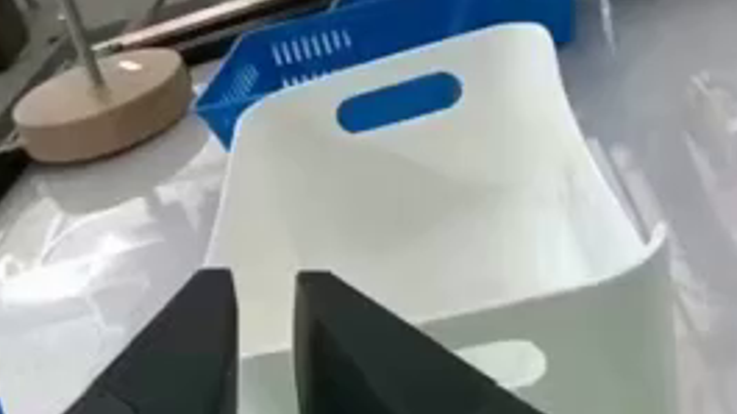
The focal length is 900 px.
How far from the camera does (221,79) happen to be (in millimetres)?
535

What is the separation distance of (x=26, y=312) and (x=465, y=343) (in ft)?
0.842

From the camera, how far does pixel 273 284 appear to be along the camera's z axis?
14.14 inches

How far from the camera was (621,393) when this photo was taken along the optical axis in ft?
0.852

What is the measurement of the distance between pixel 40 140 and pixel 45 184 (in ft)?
0.219

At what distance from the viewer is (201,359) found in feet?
0.259

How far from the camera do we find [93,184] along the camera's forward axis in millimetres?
506

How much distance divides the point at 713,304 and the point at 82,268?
27.8 centimetres

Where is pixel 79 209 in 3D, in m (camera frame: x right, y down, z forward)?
(-0.161, 0.002, 0.485)

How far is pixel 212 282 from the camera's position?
0.333ft

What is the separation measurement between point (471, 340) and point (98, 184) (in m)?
0.320

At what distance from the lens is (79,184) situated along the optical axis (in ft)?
1.687

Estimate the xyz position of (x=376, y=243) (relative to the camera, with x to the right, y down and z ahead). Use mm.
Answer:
(1, 15, 398)

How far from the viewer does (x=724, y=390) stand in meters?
0.283

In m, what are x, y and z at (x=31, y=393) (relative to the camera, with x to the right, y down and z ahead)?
(-0.143, 0.080, 0.368)

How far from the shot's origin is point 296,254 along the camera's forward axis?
1.294 feet
